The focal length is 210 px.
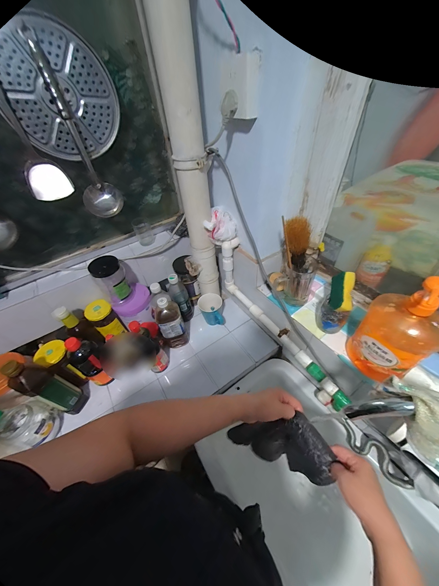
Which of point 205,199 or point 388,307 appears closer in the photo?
point 388,307

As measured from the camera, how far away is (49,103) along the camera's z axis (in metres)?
0.50

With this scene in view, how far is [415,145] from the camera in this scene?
1067 mm

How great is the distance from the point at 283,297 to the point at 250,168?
0.35 metres

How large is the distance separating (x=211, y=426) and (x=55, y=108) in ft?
2.56

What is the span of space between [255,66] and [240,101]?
52 millimetres

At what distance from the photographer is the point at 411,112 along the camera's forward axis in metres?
1.02

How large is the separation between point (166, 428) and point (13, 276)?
0.67 meters

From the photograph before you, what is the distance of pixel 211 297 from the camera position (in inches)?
30.62

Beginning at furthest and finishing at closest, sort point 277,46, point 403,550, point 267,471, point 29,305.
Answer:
point 267,471, point 29,305, point 277,46, point 403,550

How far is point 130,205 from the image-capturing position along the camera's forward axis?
71.8cm

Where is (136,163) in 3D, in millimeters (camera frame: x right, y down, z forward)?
(-259, -405, 667)

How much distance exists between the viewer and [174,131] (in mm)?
461

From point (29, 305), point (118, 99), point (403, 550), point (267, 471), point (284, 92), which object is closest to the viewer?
point (403, 550)

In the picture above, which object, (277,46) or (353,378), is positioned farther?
(353,378)

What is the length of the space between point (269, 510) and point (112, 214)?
1.02 meters

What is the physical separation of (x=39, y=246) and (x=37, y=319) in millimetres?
230

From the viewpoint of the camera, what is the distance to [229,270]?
0.73 metres

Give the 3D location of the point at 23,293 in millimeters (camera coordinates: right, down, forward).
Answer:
(-605, 2, 657)

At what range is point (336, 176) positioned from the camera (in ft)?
1.62

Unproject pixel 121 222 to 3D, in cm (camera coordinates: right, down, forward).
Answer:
(-33.6, -24.0, 73.2)

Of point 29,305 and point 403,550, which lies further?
point 29,305

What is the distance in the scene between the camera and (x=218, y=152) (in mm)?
547
